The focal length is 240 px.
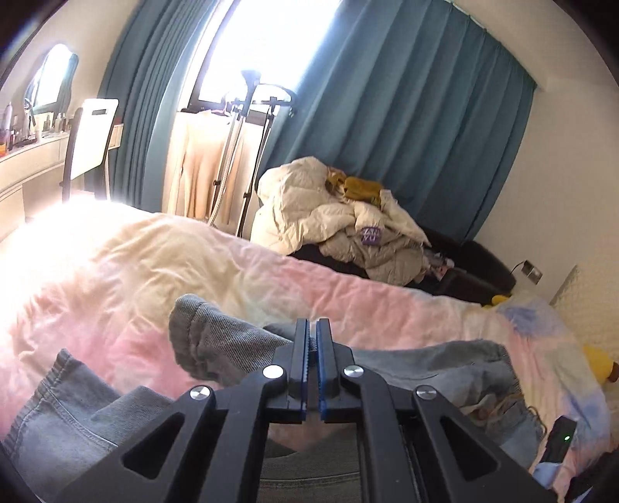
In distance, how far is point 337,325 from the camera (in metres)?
0.420

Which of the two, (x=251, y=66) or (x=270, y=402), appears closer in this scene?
(x=270, y=402)

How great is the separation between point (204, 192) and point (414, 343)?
1.175 meters

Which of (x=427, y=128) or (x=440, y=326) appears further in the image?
(x=427, y=128)

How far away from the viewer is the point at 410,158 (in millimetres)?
1295

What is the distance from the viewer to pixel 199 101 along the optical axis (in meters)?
1.162

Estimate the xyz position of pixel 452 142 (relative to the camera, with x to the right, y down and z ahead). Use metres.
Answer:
(0.934, -0.790, 1.191)

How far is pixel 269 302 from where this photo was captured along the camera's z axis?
391 mm

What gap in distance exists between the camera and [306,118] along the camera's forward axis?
1.136m

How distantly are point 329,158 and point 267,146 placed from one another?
14.30 inches

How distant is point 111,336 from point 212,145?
107.2 centimetres

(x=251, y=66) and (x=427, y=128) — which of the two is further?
(x=427, y=128)

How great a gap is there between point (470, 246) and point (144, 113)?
8.178ft

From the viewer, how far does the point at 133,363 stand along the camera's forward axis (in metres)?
0.200

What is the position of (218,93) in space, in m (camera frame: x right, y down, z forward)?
(-0.593, -1.111, 1.165)

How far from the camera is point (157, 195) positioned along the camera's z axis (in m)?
1.279

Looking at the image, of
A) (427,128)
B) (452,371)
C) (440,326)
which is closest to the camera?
(452,371)

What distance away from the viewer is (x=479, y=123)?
1.127 m

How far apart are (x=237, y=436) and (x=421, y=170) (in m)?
1.634

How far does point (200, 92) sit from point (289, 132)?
72.2 centimetres

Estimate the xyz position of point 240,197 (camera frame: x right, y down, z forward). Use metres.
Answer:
(-0.383, -0.370, 1.243)

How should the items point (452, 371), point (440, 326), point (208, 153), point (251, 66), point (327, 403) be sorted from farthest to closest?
point (208, 153) > point (251, 66) > point (440, 326) > point (452, 371) > point (327, 403)

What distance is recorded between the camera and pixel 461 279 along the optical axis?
3.191 feet
